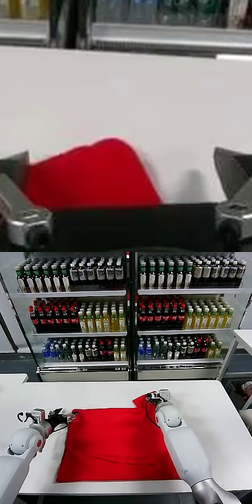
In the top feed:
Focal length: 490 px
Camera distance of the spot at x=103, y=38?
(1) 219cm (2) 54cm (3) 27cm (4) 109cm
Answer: (4) 109cm
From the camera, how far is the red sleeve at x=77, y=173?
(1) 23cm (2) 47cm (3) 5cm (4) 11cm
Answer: (1) 23cm
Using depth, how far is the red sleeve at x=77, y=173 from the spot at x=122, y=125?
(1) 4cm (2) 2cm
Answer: (1) 4cm
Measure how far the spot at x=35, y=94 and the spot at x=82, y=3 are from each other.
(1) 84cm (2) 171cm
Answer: (1) 84cm
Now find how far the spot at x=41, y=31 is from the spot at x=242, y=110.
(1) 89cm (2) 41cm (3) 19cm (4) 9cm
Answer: (1) 89cm
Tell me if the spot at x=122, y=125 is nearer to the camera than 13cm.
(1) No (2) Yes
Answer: (1) No
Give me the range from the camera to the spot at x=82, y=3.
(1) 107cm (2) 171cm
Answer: (1) 107cm
